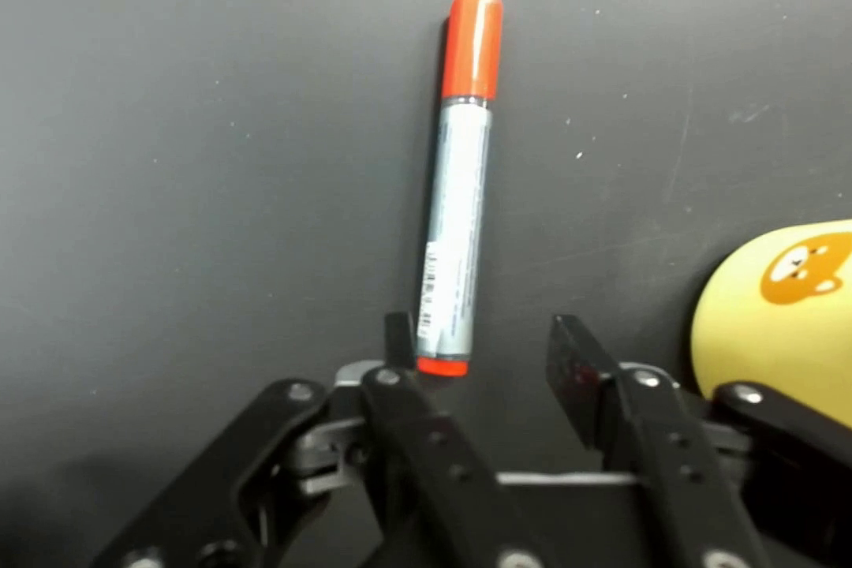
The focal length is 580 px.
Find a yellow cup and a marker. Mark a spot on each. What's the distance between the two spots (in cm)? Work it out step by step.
Yellow cup: pixel (786, 334), depth: about 17.4 cm
Marker: pixel (467, 84), depth: about 19.3 cm
Gap across the image: about 12.4 cm
Depth gap = 19.3 - 17.4 = 1.9 cm
Total distance = sqrt(gap across the image^2 + depth gap^2) = sqrt(12.4^2 + 1.9^2) = 12.5 cm
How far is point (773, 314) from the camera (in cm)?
18.1
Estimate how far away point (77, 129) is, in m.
0.19
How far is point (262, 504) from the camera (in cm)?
9.6
